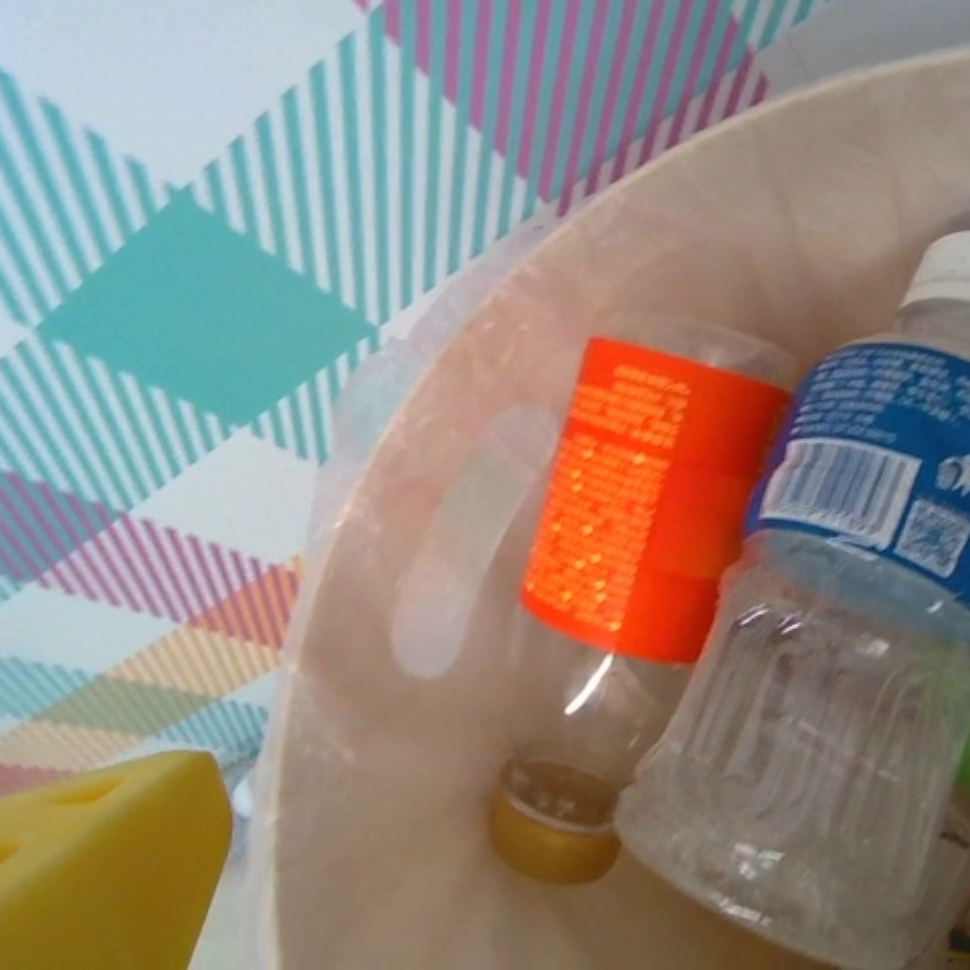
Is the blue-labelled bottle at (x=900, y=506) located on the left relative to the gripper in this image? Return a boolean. False
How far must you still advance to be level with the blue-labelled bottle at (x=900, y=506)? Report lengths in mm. I'd say 71 millimeters.
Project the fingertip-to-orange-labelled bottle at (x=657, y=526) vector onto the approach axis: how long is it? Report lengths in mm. 103 millimeters forward.
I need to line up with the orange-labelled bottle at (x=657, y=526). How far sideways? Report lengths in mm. 10 millimeters right to line up with the orange-labelled bottle at (x=657, y=526).
